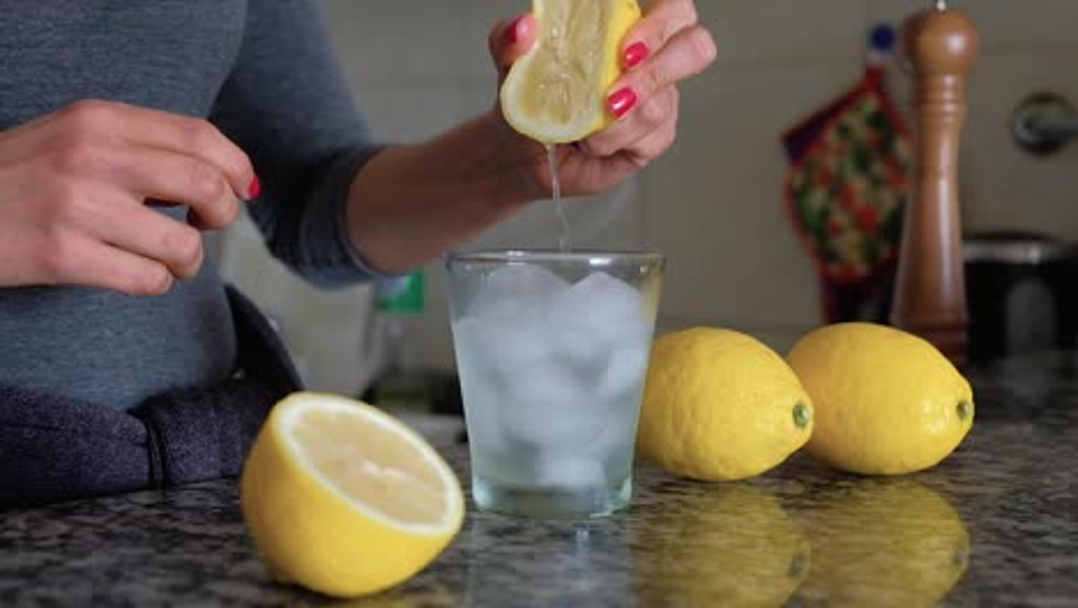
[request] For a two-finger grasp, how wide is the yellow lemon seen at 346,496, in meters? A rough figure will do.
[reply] 0.07 m
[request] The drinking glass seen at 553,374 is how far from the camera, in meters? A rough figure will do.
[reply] 0.78 m
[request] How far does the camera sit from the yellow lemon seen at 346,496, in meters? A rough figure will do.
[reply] 0.68 m
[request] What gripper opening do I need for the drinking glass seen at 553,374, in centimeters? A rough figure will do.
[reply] 6 cm
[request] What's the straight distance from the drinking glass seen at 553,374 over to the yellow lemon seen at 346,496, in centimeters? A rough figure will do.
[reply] 12 cm
